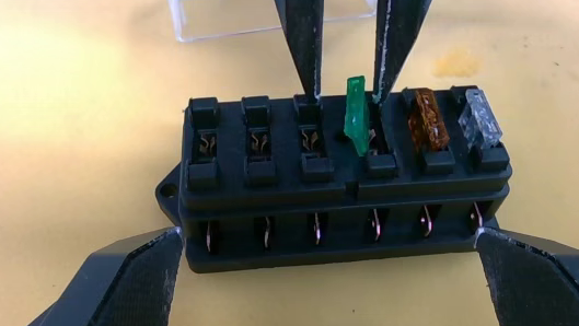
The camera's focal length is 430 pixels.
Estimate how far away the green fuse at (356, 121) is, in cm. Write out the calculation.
Actual size ≈ 2.3 cm
Endpoints: (356, 77), (356, 152)
Size in pixels = 152 - 77 = 75 px
Depth = focal length * actual size / size in pixels = 430 * 2.3 / 75 = 13.2 cm
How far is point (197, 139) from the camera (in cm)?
13.7
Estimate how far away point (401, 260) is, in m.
0.147
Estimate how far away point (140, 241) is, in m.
0.086
